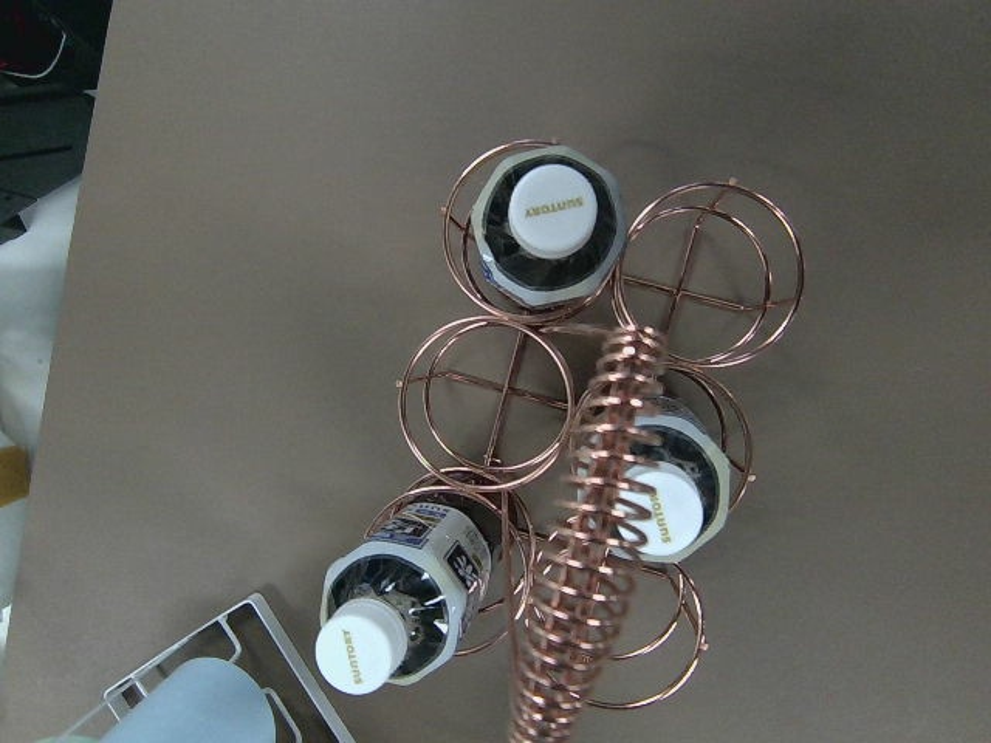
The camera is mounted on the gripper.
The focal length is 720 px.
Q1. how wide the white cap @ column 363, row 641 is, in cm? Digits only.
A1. 3.3

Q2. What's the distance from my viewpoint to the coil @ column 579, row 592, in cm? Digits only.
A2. 28.9

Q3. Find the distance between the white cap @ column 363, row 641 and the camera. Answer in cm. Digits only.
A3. 29.7

